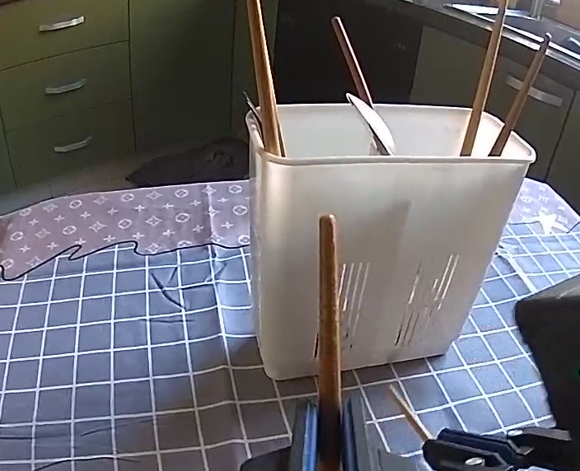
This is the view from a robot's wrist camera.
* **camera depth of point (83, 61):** 60.5 inches
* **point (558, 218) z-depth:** 19.6 inches
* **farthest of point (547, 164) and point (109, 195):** Point (547, 164)
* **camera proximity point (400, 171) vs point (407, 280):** Point (400, 171)
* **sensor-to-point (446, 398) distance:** 12.1 inches
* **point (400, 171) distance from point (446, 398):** 6.5 inches
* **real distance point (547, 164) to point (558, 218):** 18.6 inches
